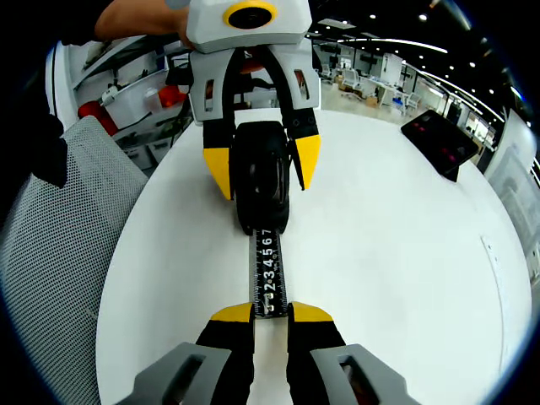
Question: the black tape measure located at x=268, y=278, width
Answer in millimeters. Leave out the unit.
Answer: 22

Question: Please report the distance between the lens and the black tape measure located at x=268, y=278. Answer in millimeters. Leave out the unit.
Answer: 130

